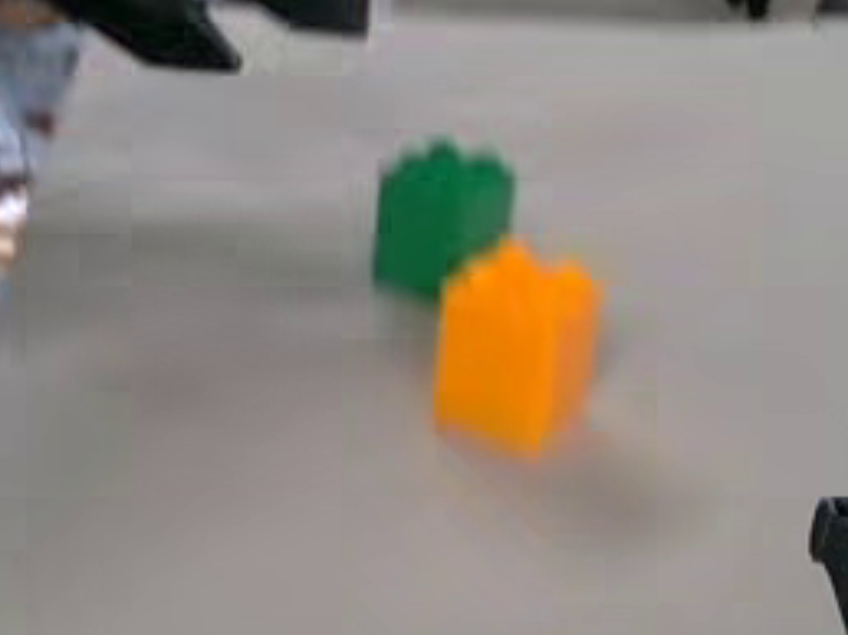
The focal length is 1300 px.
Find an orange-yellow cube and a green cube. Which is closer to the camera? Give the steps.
Orange-yellow cube: at (520, 314), depth ≈ 32.2 cm
Green cube: at (448, 199), depth ≈ 38.9 cm
Comparison: 32.2 < 38.9
Answer: orange-yellow cube
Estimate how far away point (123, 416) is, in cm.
33.9
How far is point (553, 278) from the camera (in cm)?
33.0
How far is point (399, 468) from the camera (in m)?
0.325
